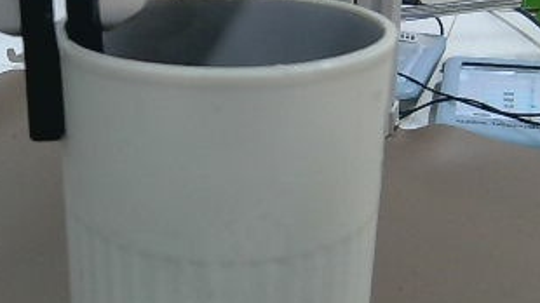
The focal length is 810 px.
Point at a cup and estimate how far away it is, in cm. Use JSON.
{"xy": [227, 121], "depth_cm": 15.9}
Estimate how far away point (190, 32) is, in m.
0.236
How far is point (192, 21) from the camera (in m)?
0.235
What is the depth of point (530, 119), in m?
0.842
